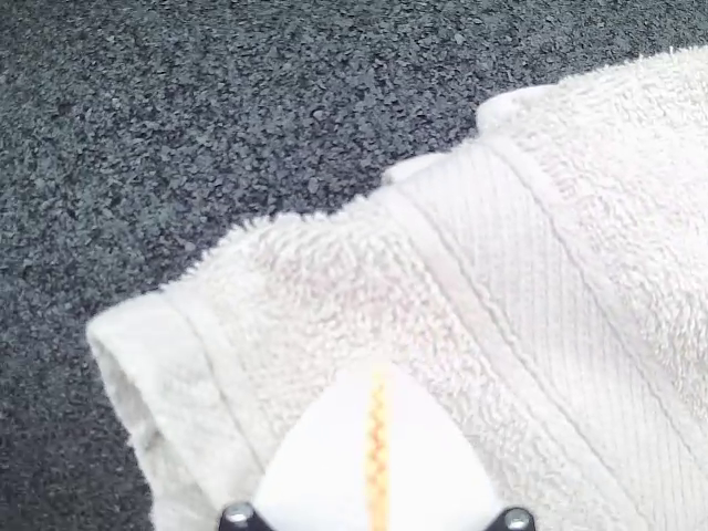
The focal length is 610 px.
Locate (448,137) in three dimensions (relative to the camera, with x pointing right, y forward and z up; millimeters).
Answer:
(15, 144, 34)

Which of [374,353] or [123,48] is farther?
[123,48]

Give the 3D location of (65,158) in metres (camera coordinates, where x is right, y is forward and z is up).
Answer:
(-0.080, 0.131, 0.029)

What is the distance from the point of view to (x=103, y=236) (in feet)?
0.42

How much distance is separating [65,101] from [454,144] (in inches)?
4.02

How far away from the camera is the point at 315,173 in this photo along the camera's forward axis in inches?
5.46

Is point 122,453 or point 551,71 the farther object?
point 551,71

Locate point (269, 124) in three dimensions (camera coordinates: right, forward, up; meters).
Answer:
(-0.028, 0.139, 0.036)

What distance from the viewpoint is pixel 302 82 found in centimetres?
14.2

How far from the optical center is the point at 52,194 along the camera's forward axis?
0.423 feet

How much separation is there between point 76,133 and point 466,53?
0.10 m

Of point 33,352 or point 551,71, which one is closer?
point 33,352

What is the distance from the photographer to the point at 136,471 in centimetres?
12.3

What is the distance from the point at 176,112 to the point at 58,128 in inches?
1.33

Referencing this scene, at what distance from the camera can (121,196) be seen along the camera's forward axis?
13.1cm

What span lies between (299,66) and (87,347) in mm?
85

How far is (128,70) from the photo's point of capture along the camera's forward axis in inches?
5.35

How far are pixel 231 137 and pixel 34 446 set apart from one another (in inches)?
3.58

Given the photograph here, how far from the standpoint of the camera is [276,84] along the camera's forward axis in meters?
0.14

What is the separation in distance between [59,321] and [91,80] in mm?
63

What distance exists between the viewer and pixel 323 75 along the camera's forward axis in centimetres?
14.2
